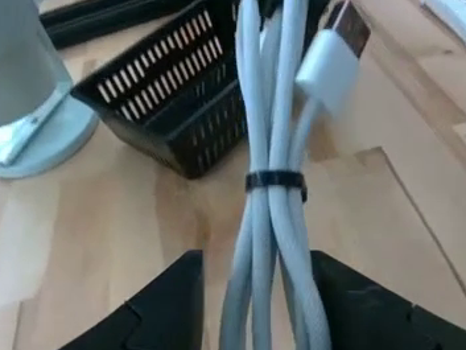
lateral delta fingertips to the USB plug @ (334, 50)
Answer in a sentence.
The sideways correction needed to align the end effector with the USB plug @ (334, 50) is 1.9 cm right.

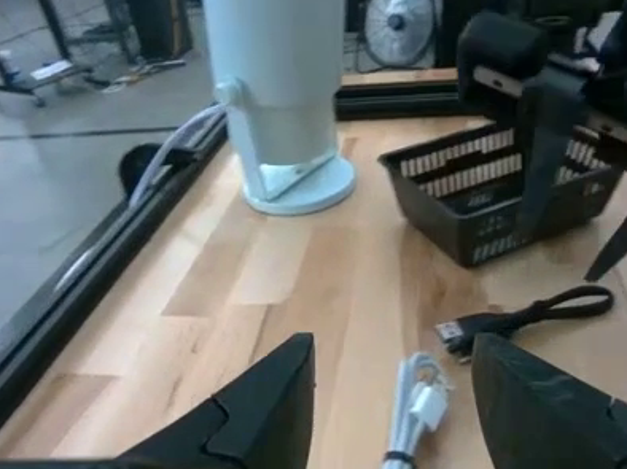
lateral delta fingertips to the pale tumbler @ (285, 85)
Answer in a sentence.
The sideways correction needed to align the end effector with the pale tumbler @ (285, 85) is 5.7 cm left.

